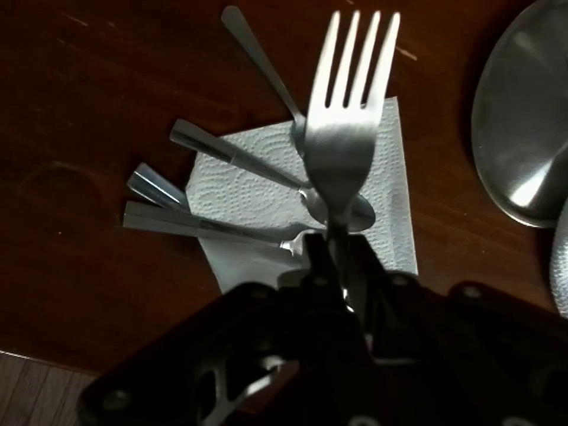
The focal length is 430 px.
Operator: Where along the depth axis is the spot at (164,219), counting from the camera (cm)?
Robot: 29.8cm
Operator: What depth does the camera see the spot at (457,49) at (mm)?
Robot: 337mm
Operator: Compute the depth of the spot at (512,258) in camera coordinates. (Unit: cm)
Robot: 39.8cm
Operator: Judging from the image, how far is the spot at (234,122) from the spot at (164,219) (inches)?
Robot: 3.3in
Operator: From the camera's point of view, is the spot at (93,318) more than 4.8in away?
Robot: yes
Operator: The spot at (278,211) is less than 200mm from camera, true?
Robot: no
